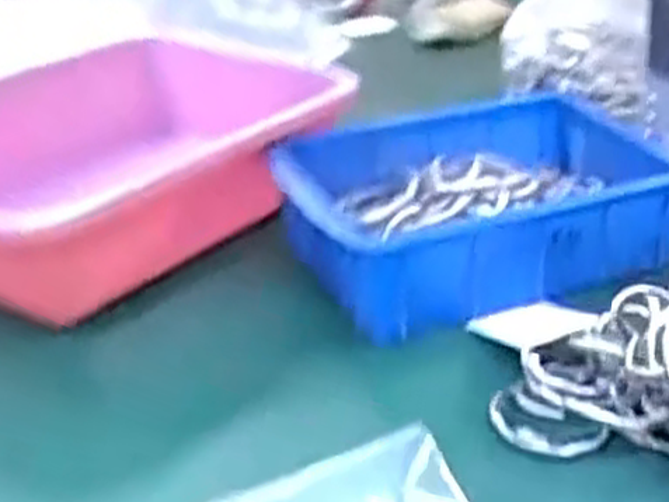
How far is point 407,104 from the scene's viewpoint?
115.6 centimetres

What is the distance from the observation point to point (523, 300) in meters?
0.64

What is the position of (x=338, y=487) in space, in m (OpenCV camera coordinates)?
(0.001, 0.076, 0.342)

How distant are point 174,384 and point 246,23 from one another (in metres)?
0.46

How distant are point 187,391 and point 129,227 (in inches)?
4.22

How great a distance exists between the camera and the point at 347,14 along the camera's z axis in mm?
1142

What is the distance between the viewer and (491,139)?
74.8cm

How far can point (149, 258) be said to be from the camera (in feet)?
2.17

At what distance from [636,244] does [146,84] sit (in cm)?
38.1

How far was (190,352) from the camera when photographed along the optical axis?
2.033ft

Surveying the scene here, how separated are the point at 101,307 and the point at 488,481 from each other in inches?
10.67

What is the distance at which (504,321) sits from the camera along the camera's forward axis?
637 millimetres

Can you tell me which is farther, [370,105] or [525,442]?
[370,105]

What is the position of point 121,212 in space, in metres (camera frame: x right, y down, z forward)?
(-0.116, -0.021, 0.646)

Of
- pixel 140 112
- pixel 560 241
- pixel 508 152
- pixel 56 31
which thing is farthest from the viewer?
pixel 56 31

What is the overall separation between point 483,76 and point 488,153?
35.1 centimetres

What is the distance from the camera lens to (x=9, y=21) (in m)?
1.11

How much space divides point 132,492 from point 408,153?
0.31 metres

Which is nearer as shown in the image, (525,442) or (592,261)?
(525,442)

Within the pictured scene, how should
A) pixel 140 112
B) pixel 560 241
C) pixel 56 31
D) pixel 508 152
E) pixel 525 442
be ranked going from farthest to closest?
1. pixel 56 31
2. pixel 140 112
3. pixel 508 152
4. pixel 560 241
5. pixel 525 442

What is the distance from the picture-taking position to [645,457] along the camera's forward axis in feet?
1.66

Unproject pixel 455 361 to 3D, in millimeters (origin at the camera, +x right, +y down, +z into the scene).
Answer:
(68, 63, 599)

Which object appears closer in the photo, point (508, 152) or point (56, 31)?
point (508, 152)
